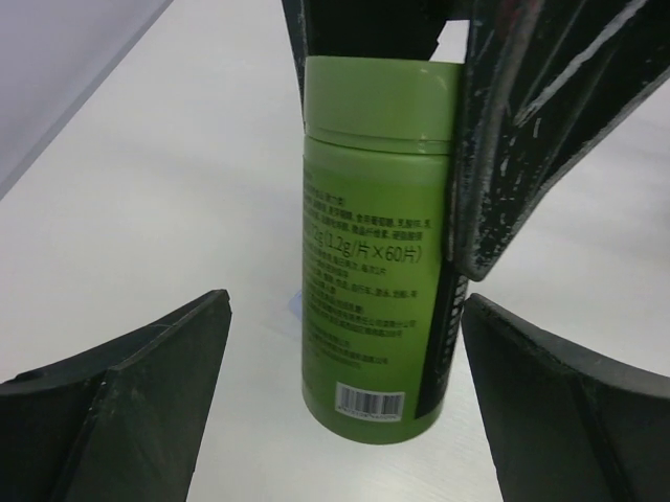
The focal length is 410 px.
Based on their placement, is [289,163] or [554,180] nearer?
[554,180]

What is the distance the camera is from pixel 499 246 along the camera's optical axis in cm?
9.6

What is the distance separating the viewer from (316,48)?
4.54 inches

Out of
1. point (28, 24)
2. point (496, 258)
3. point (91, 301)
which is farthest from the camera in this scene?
point (28, 24)

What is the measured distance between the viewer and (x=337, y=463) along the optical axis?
0.343 metres

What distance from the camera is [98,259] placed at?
0.422 m

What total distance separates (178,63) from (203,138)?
0.136m

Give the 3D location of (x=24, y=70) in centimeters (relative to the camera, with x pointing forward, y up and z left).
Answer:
(46.2, 20.7, 36.0)

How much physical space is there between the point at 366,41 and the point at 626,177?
1.494ft

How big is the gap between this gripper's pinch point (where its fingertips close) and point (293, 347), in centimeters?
24.8

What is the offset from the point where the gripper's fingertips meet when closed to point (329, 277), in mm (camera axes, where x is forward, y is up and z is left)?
(-46, 13, 4)

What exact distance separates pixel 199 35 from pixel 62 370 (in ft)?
1.955

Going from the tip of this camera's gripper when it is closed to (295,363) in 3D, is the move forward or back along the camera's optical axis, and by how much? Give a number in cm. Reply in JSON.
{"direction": "forward", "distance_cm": 22.7}

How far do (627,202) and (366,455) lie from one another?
1.251 feet

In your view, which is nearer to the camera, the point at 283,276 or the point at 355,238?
the point at 355,238

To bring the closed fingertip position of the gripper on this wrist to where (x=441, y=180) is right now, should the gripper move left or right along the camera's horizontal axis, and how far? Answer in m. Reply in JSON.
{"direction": "right", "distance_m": 0.021}

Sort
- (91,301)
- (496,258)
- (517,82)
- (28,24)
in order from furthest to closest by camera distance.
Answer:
(28,24) → (91,301) → (496,258) → (517,82)

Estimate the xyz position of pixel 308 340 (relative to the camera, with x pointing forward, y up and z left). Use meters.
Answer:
(0.119, -0.026, 0.009)

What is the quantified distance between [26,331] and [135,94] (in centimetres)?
30.6

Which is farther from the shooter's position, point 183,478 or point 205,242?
point 205,242

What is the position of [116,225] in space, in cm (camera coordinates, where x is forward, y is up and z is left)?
(43.9, 2.8, 24.2)

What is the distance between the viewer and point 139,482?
0.285 ft

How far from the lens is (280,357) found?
379 mm

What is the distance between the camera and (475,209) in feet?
0.283

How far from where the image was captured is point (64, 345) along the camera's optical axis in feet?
1.267

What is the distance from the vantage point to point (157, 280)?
1.352ft

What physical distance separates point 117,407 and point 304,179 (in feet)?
0.219
